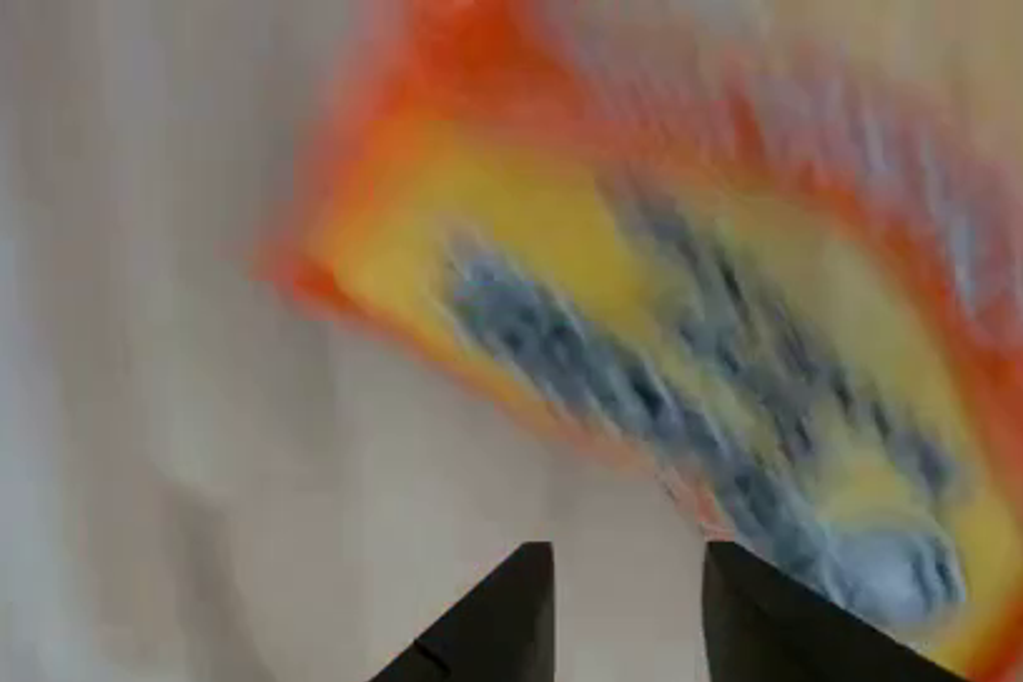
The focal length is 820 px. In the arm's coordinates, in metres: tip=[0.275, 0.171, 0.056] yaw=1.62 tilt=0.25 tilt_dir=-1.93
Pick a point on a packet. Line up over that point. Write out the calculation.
Packet: pixel (776, 377)
Spot straight below the gripper: (688, 464)
Offset right in the picture ≈ 0.015 m
Offset up in the picture ≈ 0.022 m
Picture right, in the arm's axes = (cos(yaw), sin(yaw)) = (cos(1.62), sin(1.62)) = (-0.049, 0.999)
Picture up, in the arm's axes = (-sin(yaw), cos(yaw)) = (-0.999, -0.049)
Move = offset right · picture right + offset up · picture up = 0.015 · (-0.049, 0.999) + 0.022 · (-0.999, -0.049) = (-0.023, 0.014) m
Target = tip + move = (0.275, 0.171) + (-0.023, 0.014) = (0.252, 0.185) m
Length of the move = √((-0.023)² + 0.014²) = 0.027 m
Lined up before the move (within 0.02 m)? 0.027 ≥ 0.02, so no
